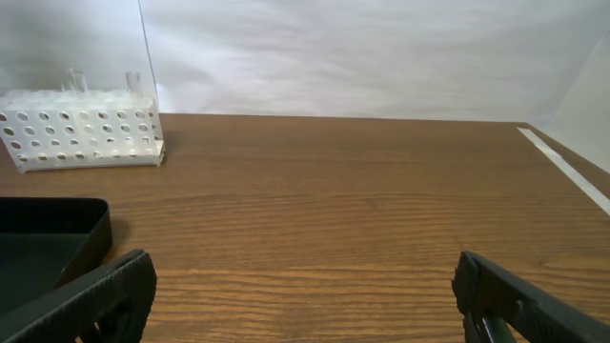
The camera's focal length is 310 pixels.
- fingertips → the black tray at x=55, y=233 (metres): 0.347
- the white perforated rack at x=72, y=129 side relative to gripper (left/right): left
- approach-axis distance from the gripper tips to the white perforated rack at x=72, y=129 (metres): 0.279
